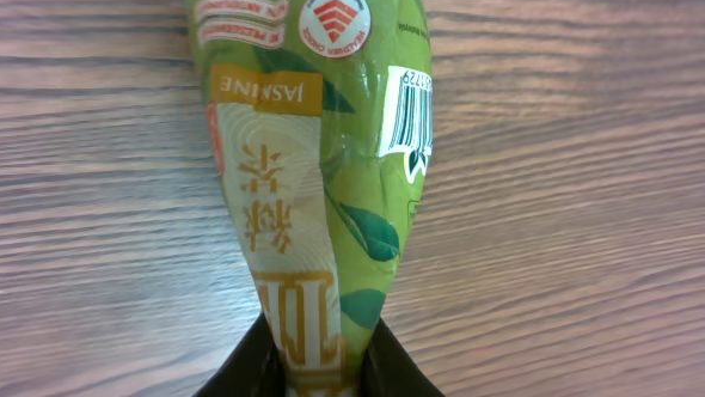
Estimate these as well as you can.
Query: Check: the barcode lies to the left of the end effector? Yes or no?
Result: no
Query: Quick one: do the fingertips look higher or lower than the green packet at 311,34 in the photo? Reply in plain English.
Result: In the photo, the fingertips appear lower than the green packet at 311,34.
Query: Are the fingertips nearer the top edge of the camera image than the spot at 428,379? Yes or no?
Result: Yes.
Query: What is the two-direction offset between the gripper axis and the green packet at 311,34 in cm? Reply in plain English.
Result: To point right at the green packet, I need to shift 0.1 cm to the left and 6.6 cm up.
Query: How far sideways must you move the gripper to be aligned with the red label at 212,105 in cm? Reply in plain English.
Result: The left/right gap between the gripper fingers and the red label at 212,105 measures 2.0 cm to the left.
